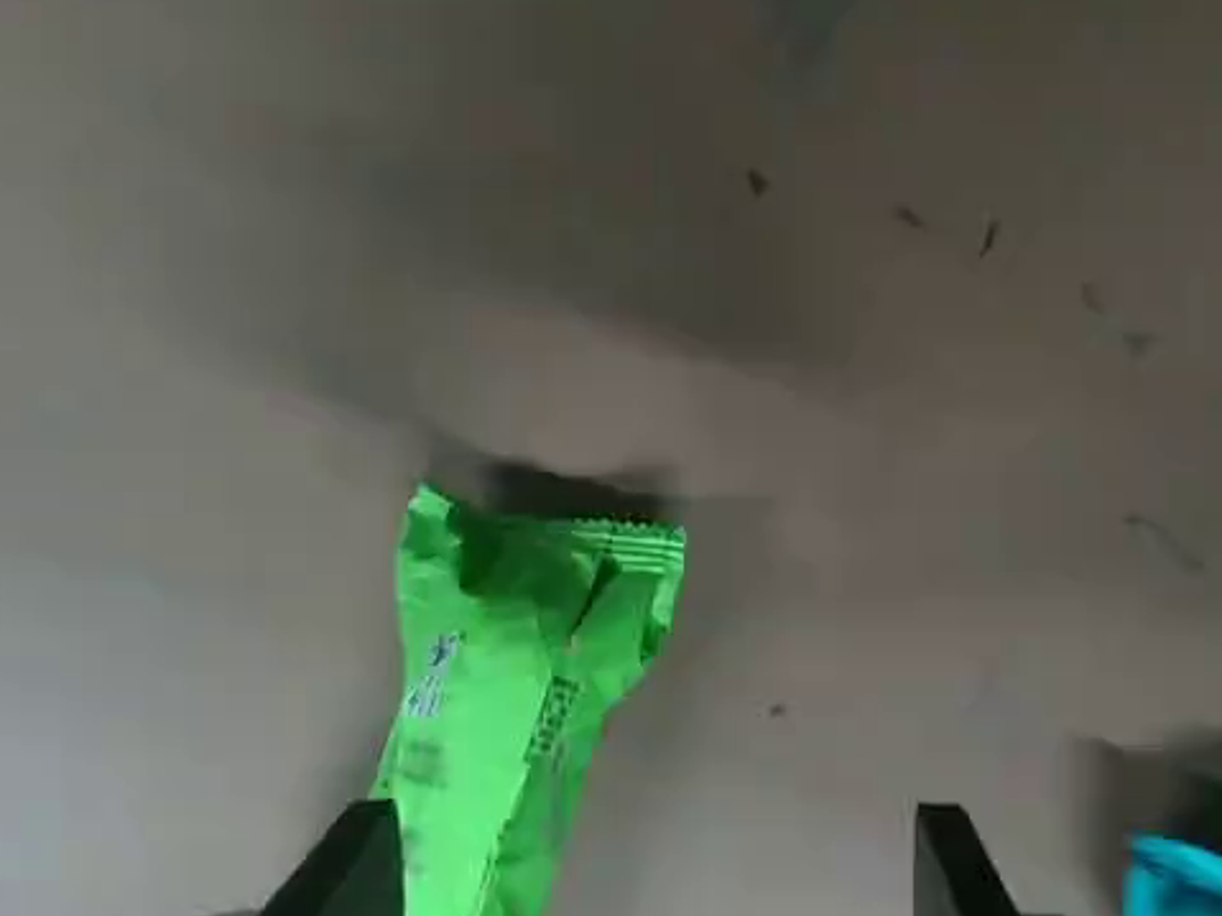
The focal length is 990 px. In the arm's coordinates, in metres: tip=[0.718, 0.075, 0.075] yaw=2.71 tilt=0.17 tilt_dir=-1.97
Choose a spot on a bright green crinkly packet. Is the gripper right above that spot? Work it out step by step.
Bright green crinkly packet: at (511, 805)
Spot straight below the gripper: (683, 735)
Offset right in the image ≈ -0.029 m
Offset up in the image ≈ -0.004 m
Image right, in the arm's axes = (cos(yaw), sin(yaw)) = (cos(2.71), sin(2.71)) = (-0.908, 0.418)
Image up, in the arm's axes = (-sin(yaw), cos(yaw)) = (-0.418, -0.908)
Move = offset right × image right + offset up × image up = -0.029 × (-0.908, 0.418) + (-0.004) × (-0.418, -0.908) = (0.028, -0.008) m
Target = tip + move = (0.718, 0.075) + (0.028, -0.008) = (0.746, 0.067) m
Length of the move = √(0.028² + (-0.008)²) = 0.029 m
Lined up (within 0.02 m)? 0.029 ≥ 0.02, so no
